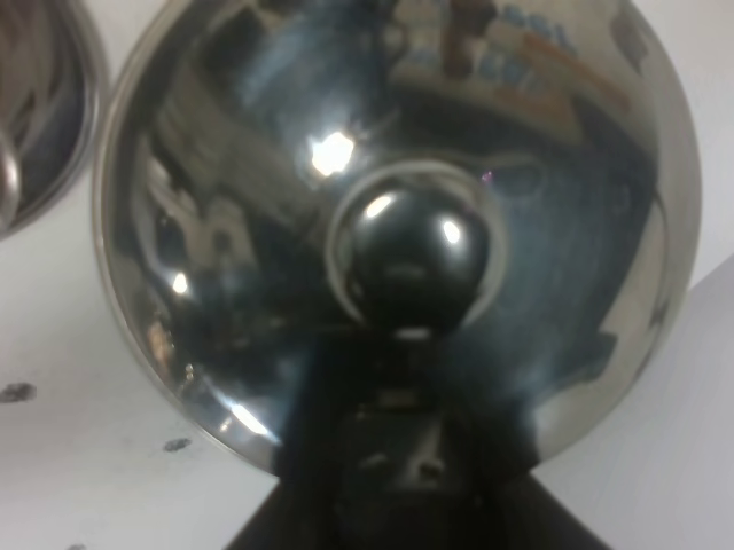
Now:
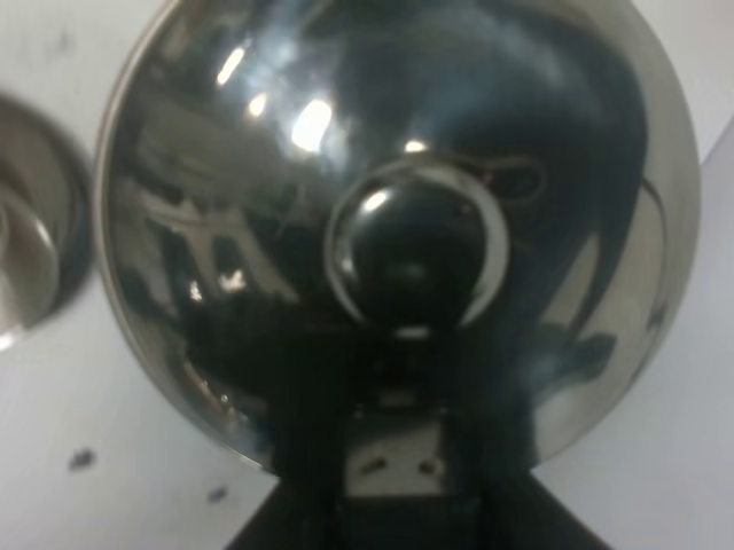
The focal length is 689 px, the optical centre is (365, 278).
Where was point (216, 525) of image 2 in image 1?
[166, 475]
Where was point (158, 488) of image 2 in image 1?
[107, 433]
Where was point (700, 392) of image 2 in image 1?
[710, 412]
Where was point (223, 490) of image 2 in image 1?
[183, 443]
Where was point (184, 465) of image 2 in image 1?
[143, 413]
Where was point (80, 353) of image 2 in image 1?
[37, 273]
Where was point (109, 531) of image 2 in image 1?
[38, 470]
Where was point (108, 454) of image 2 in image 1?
[52, 391]
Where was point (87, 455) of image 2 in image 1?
[24, 389]
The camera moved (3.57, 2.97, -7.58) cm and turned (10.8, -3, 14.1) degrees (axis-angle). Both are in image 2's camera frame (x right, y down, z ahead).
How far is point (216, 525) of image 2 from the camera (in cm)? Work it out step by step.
Match in image 1: (166, 475)
Lens distortion: small
Without the rotation = (166, 475) rotated by (-10.8, 3, -14.1) degrees = (264, 663)
Disparity in y = 663 - 525 = 138 px
Pixels from centre = 663 - 278 = 385 px
Depth = (focal length · move down - pixels from centre · move ahead) / disparity = (689 · 2.97 - 385 · (-7.58)) / 138 = (2046.33 - (-2918.3)) / 138 = 4964.63 / 138 = 36.0 cm
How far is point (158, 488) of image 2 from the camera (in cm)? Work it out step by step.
Match in image 1: (107, 433)
Lens distortion: small
Without the rotation = (107, 433) rotated by (-10.8, 3, -14.1) degrees = (194, 631)
Disparity in y = 631 - 488 = 143 px
Pixels from centre = 631 - 278 = 353 px
Depth = (focal length · move down - pixels from centre · move ahead) / disparity = (689 · 2.97 - 353 · (-7.58)) / 143 = (2046.33 - (-2675.74)) / 143 = 4722.07 / 143 = 33.0 cm
